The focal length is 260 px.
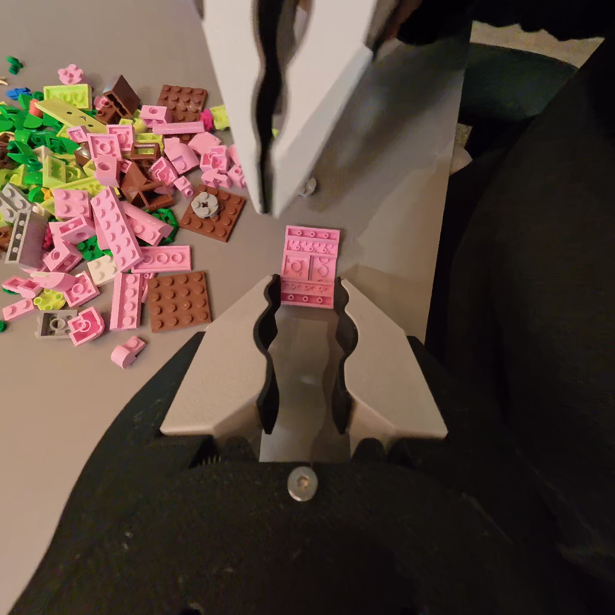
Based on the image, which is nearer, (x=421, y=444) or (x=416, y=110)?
(x=421, y=444)

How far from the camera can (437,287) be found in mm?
163

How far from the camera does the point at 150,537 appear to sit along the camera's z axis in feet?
0.142

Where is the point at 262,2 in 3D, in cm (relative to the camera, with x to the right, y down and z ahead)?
(-1.5, -10.1, 8.6)

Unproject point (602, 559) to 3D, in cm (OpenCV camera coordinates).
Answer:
(10.4, 8.9, 9.1)

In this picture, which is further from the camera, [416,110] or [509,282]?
[416,110]

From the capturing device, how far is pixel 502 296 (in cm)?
12.2

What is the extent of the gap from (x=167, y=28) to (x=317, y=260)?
0.230 m

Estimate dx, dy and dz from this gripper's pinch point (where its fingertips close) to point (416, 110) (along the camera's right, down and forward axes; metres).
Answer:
(0.079, -0.129, 0.035)

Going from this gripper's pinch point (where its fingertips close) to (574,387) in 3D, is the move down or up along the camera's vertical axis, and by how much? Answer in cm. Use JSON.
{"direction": "down", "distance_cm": 4.3}

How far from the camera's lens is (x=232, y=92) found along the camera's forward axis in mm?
95

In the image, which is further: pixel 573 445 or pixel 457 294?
pixel 457 294

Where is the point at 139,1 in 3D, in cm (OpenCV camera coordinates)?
(-13.6, -24.8, 20.9)

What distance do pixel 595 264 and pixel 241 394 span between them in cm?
13.6

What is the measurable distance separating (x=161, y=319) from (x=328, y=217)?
0.389ft

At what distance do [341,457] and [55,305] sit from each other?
18.3 centimetres

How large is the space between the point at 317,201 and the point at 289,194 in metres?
0.066

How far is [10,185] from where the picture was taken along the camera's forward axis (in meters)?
0.149

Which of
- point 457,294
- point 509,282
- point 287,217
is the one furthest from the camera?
point 287,217

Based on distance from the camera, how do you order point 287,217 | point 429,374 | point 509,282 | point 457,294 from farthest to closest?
1. point 287,217
2. point 457,294
3. point 509,282
4. point 429,374

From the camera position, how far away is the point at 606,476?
0.082 m

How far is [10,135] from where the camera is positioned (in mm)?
166

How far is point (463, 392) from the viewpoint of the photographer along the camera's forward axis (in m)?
0.073

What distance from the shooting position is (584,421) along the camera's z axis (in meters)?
0.087

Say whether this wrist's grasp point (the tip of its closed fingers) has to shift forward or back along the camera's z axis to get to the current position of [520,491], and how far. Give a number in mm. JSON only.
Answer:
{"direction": "back", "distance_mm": 100}

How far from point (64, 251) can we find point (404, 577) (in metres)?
0.202

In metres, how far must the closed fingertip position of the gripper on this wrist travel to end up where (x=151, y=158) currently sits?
0.125
